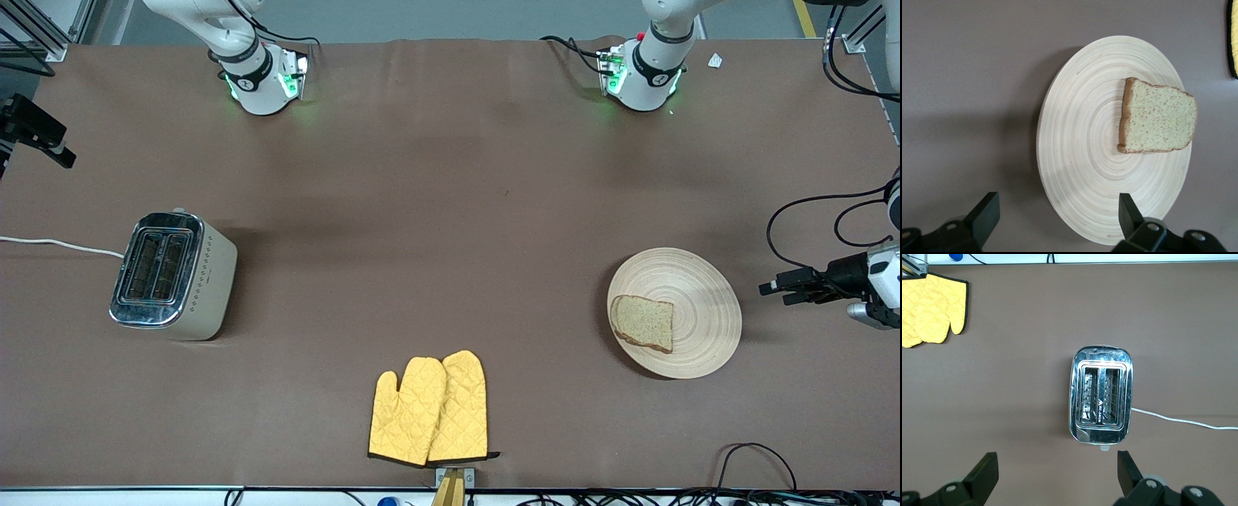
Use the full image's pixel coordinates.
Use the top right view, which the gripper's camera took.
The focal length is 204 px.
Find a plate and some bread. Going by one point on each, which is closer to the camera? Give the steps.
Plate: pixel (1086, 174), depth ≈ 29.1 cm
Bread: pixel (1157, 116), depth ≈ 33.0 cm
Depths: 29.1 < 33.0
Closer: plate
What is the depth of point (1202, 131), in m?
0.48
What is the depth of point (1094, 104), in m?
0.30
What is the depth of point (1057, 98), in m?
0.24
